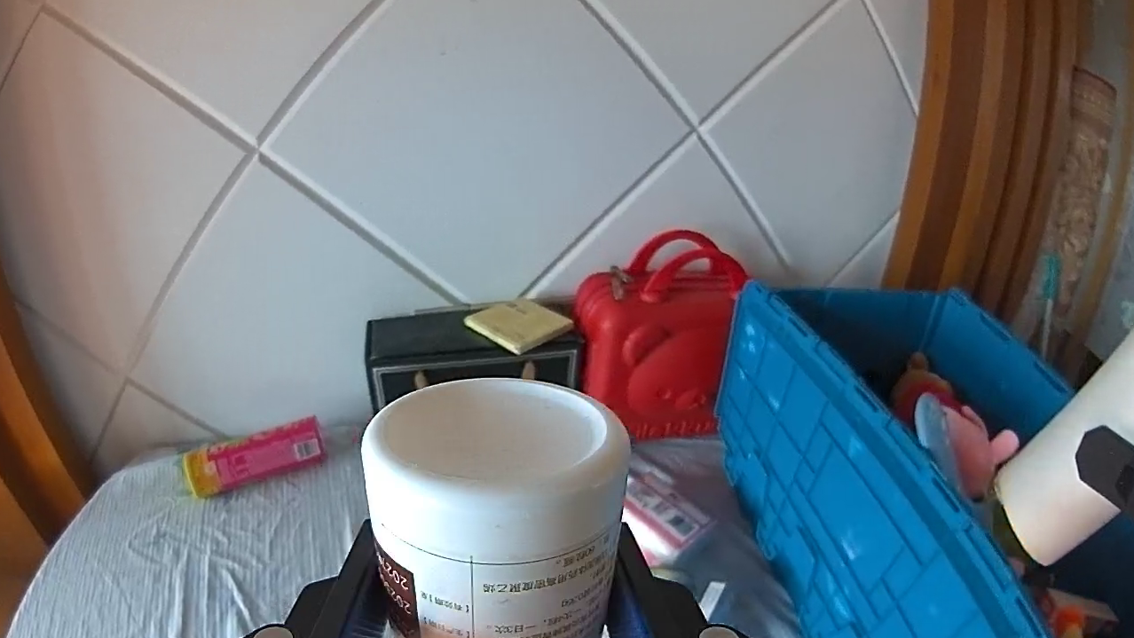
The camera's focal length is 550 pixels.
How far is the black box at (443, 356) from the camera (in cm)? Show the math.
Actual span: about 28.0 cm
Edge pixels: (364, 366), (582, 340)
Apparent span = sqrt((582 - 364)^2 + (366 - 340)^2) = 220 px
Depth = focal length * actual span / apparent span = 550 * 28.0 / 220 = 70.0 cm
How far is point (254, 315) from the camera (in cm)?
72.5
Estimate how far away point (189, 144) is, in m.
0.567
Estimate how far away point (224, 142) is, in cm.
57.9
